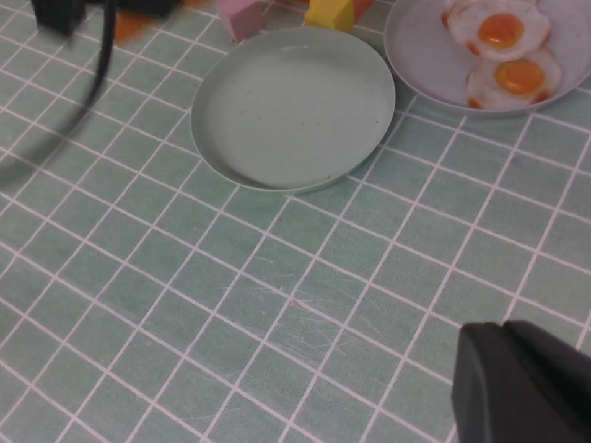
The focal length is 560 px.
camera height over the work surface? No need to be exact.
41cm
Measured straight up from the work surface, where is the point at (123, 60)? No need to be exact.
0cm
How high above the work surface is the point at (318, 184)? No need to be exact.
2cm
